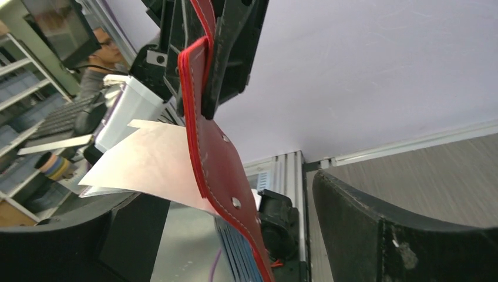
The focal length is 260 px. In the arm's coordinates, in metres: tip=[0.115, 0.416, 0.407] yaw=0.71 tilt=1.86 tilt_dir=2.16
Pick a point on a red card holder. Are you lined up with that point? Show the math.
Red card holder: pixel (215, 158)
Going straight down, the gripper lands at: (240, 174)
Offset right in the image ~ -0.006 m
Offset up in the image ~ -0.007 m, after correcting for the viewing angle (in raw pixels, the point is above the landing spot)
Image right, in the arm's axes = (cos(yaw), sin(yaw)) = (cos(0.71), sin(0.71)) = (0.758, 0.652)
Image up, in the arm's axes = (-sin(yaw), cos(yaw)) = (-0.652, 0.758)
Move = offset right * image right + offset up * image up = -0.006 * (0.758, 0.652) + (-0.007) * (-0.652, 0.758) = (0.000, -0.009) m
New position = tip + move = (0.115, 0.416) + (0.000, -0.009) = (0.115, 0.407) m
Length of the move = sqrt(0.000**2 + (-0.009)**2) = 0.009 m
Lined up (within 0.02 m)? 0.009 < 0.02, so yes
